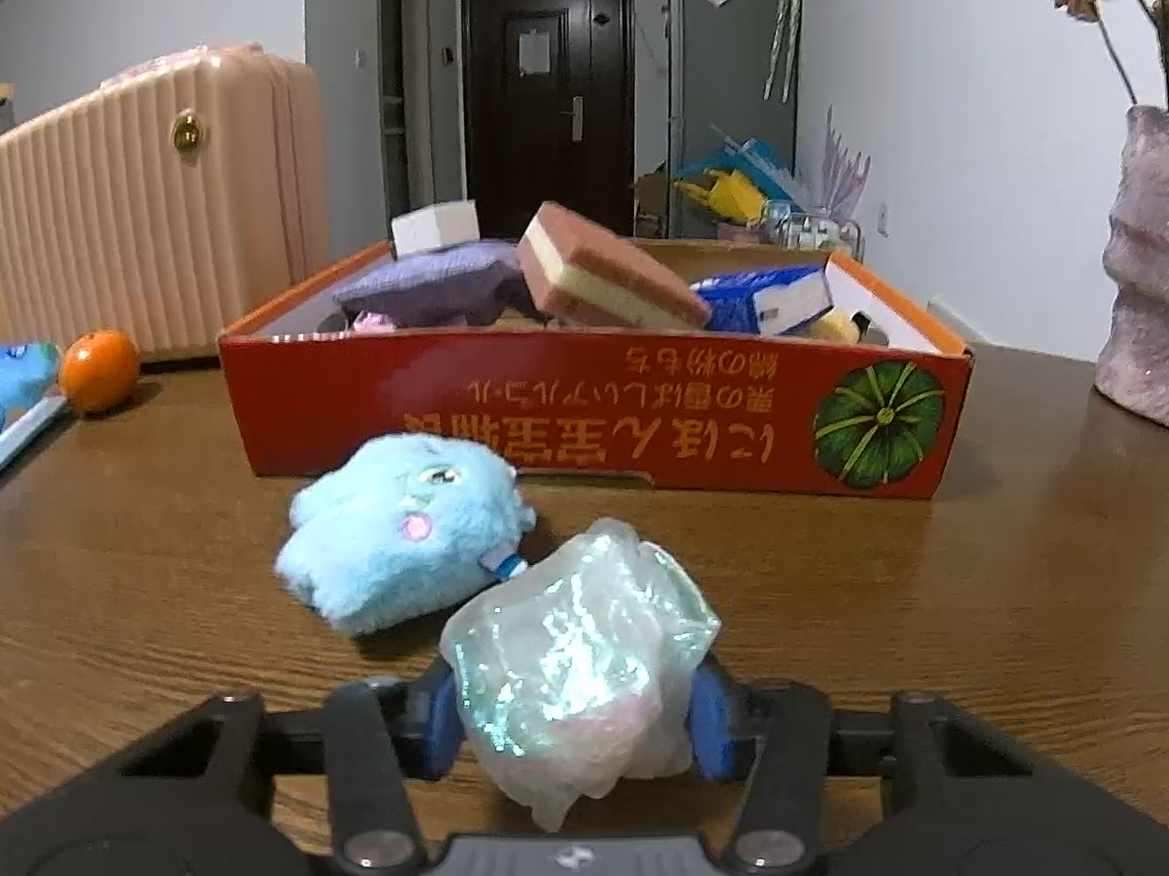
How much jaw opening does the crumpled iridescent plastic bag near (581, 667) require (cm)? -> 5.4
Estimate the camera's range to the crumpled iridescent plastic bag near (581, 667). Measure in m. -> 0.118
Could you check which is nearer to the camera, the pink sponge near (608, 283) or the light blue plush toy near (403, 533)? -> light blue plush toy
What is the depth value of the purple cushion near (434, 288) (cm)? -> 29.0
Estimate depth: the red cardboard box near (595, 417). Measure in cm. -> 26.7
